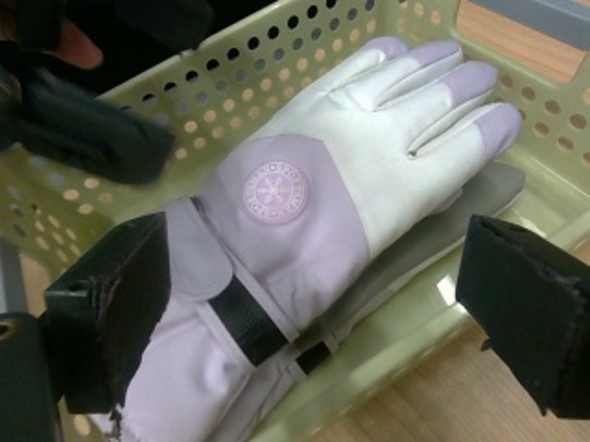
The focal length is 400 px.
Q1. What distance is there between the spot at pixel x=332, y=83 and the spot at pixel x=388, y=387 in cm? No need to be exact.
A1. 15 cm

Q2. Does the spot at pixel x=421, y=148 or the spot at pixel x=332, y=83 sit farther from the camera?
A2. the spot at pixel x=332, y=83

Q3. Which has more distance from the camera: the spot at pixel x=155, y=102 or the spot at pixel x=388, y=387?
A3. the spot at pixel x=155, y=102

Q4. How far is the spot at pixel x=316, y=113 beyond the spot at pixel x=347, y=266 as seen from the camera in cm? No need to be exact.
A4. 3 cm

Q5. Determine the distance from the spot at pixel x=155, y=102 to the spot at pixel x=421, y=148. Measure in cm. No need to be exact.
A5. 16 cm

Q6. Depth reading at the spot at pixel x=0, y=258 in cm? No need to be exact.
A6. 17 cm

